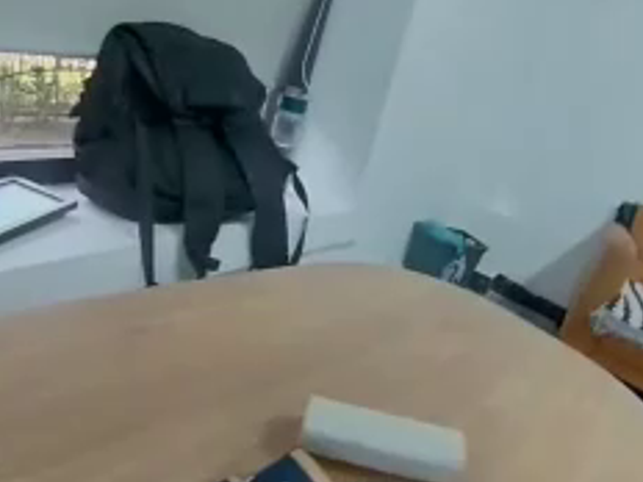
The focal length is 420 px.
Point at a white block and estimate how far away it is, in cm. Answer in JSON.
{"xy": [383, 441], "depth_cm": 23.0}
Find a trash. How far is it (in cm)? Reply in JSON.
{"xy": [272, 480], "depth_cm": 19.1}
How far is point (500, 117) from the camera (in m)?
1.735
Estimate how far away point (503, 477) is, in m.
0.273
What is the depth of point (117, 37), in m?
0.543
